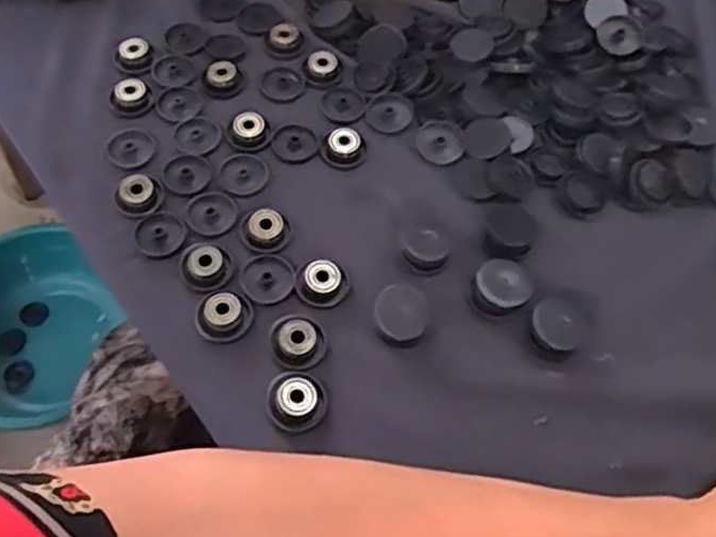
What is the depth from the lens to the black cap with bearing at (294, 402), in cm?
43.2
